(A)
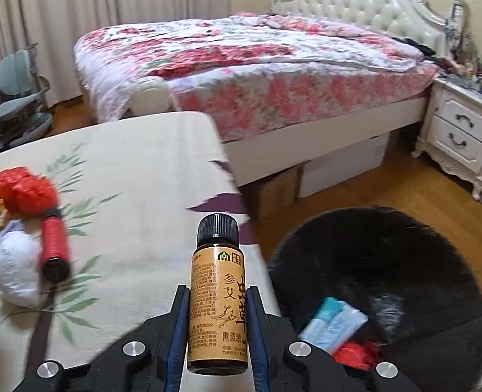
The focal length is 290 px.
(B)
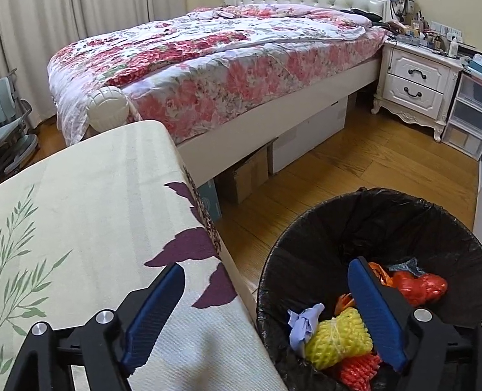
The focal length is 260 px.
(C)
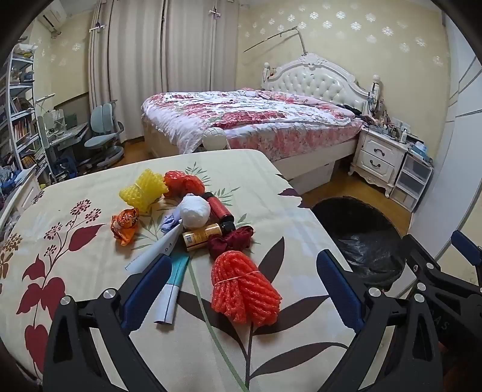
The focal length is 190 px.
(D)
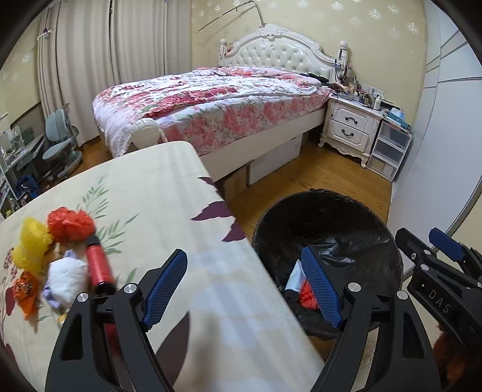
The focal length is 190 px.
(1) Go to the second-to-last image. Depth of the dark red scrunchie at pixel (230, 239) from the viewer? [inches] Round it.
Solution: 9 inches.
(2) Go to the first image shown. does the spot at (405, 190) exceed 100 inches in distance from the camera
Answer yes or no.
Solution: No
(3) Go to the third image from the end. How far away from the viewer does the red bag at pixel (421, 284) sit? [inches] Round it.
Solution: It's 9 inches away.
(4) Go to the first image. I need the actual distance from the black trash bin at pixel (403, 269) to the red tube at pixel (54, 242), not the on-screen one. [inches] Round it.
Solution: My estimate is 17 inches.
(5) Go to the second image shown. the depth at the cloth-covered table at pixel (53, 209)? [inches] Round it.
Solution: It's 8 inches away.
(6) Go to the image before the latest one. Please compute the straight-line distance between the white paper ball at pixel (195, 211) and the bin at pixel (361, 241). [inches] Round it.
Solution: About 19 inches apart.
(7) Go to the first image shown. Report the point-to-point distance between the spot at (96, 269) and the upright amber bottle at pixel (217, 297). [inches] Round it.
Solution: I'd say 5 inches.
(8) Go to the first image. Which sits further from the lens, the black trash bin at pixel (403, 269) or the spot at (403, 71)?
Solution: The spot at (403, 71), by depth.
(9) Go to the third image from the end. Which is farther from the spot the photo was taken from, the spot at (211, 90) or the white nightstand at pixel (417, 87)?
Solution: The white nightstand at pixel (417, 87) sits farther back.
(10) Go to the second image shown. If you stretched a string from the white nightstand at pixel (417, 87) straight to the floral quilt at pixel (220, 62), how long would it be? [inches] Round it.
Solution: Somewhere around 54 inches.
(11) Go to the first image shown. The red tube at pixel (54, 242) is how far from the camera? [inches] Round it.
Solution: Close to 7 inches.
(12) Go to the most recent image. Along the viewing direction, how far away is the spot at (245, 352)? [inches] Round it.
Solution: Roughly 4 inches.
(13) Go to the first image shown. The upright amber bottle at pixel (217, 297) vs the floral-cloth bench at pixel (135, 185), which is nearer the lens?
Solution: The upright amber bottle.
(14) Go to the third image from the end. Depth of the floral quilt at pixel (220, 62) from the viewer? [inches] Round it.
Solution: That's 25 inches.
